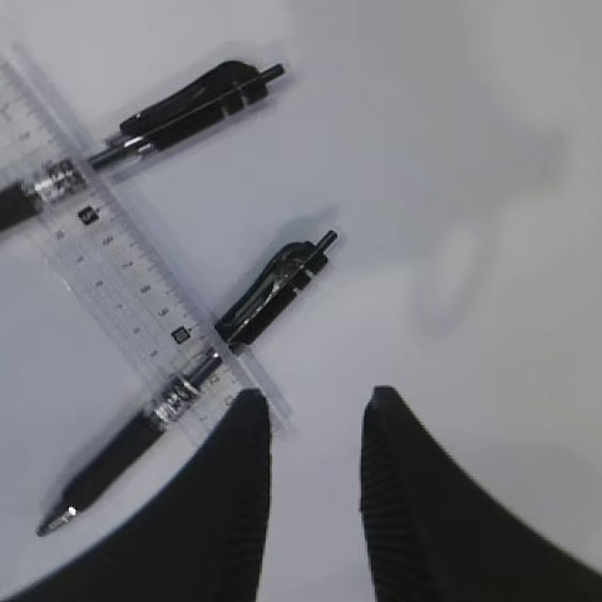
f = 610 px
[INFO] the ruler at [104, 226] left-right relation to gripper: Left
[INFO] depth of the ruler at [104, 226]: 0.198 metres
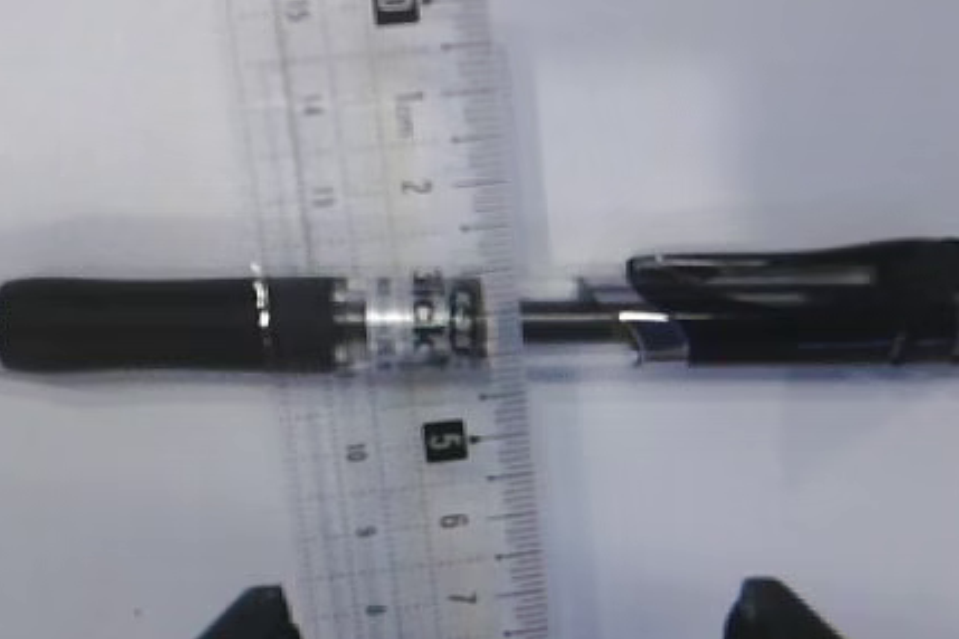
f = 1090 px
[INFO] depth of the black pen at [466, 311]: 0.129 metres
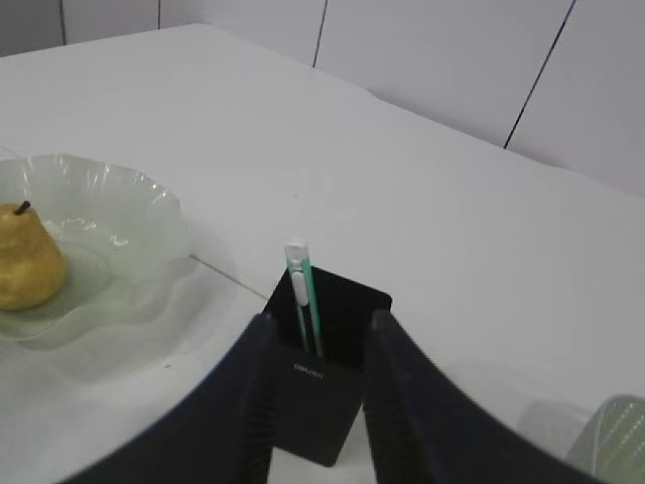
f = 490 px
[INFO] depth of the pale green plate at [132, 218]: 0.464 metres
